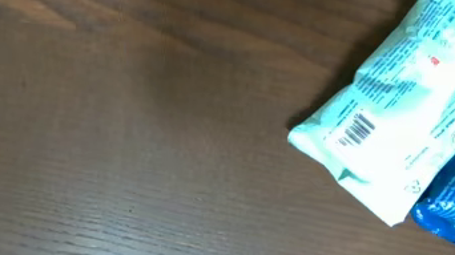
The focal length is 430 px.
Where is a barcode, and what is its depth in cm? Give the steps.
Position in the image: (361, 126)
Opposite edges: (346, 145), (368, 118)
Apparent size = √((368 − 346)² + (145 − 118)²) = 35 px
Physical size ≈ 1.9 cm
Depth = focal length × physical size / apparent size = 430 × 1.9 / 35 = 23.3 cm
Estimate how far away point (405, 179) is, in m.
0.244
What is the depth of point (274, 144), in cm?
26.5
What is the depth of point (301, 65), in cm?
26.5
